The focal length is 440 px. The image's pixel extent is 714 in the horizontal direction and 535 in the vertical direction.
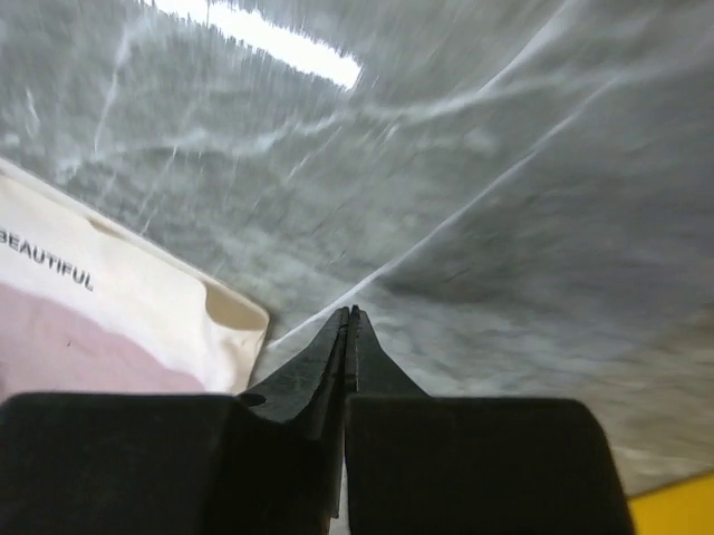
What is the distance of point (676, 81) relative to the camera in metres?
0.10

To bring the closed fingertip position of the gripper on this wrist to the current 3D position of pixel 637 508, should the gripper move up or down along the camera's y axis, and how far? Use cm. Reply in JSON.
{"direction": "down", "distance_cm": 9.2}

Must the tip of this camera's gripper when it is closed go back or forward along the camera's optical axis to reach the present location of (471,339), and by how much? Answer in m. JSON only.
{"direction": "forward", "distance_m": 0.019}

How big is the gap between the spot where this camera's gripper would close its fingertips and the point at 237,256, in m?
0.06

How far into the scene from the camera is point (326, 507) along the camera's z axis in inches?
2.85

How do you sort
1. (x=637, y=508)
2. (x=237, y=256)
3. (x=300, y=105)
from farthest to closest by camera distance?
(x=637, y=508), (x=237, y=256), (x=300, y=105)

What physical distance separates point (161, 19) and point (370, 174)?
0.239 feet

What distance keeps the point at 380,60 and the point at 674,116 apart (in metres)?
0.07

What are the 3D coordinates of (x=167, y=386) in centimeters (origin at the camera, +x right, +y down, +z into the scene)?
(-11.5, 7.1, 25.5)

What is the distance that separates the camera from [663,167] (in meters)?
0.11

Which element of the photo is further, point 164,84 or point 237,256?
point 237,256

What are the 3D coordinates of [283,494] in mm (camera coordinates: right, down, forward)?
(-10, 28, 53)

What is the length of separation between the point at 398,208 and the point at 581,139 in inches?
2.16

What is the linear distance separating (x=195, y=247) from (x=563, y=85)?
142 millimetres

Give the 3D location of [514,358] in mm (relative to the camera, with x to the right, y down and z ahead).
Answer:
(57, 36, 168)

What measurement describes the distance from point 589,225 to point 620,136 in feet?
0.09

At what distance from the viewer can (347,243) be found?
15.5 centimetres

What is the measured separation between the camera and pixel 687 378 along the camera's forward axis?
15.1 cm

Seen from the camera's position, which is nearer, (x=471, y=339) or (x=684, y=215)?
(x=684, y=215)

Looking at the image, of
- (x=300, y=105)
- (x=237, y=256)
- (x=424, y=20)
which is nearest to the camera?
(x=424, y=20)

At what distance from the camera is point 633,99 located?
4.06 inches

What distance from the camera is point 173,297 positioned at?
201 millimetres

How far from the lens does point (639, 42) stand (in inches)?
3.77

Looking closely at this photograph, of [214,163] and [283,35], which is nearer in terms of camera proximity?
[283,35]

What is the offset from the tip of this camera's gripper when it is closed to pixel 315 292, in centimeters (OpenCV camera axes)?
(-1.5, -0.8, 2.6)

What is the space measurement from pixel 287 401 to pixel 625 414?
155 millimetres

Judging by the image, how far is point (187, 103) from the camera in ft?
0.45
